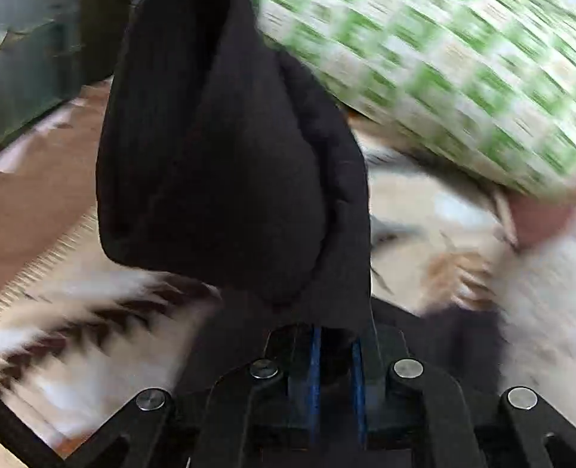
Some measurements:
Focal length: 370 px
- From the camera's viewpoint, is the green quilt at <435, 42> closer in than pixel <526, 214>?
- yes
